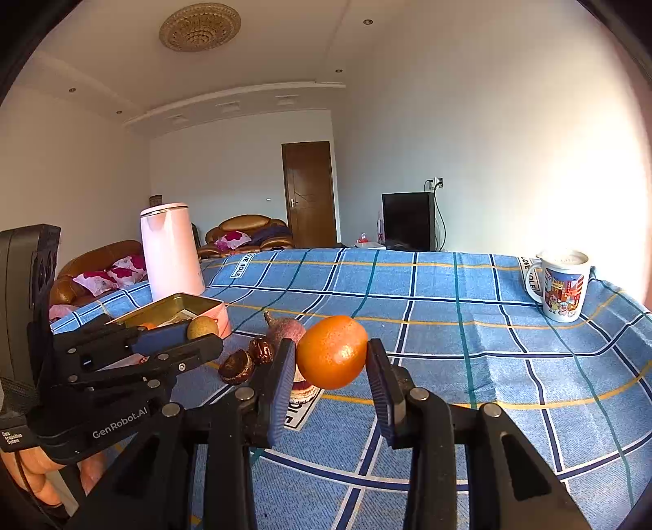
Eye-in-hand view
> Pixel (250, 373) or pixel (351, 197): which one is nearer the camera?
Pixel (250, 373).
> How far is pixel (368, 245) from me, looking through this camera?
2.44 m.
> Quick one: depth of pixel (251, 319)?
0.38 m.
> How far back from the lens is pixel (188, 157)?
3.65 m.
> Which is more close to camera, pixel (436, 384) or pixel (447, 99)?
Pixel (436, 384).
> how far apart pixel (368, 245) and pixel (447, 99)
1.56 m.
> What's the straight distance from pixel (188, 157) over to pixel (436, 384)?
4.95 m.
